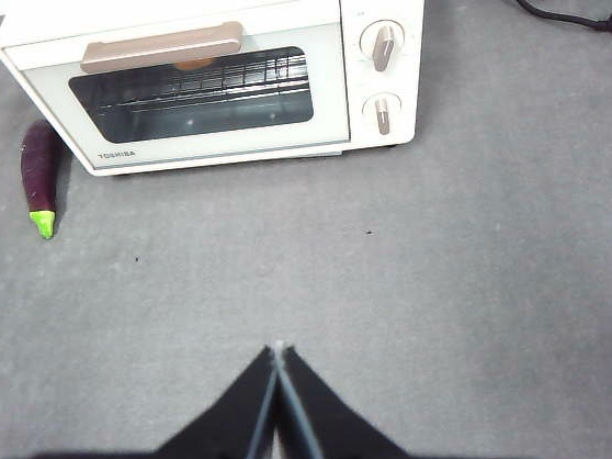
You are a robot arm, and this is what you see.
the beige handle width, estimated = 2.3 cm.
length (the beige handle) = 12.9 cm.
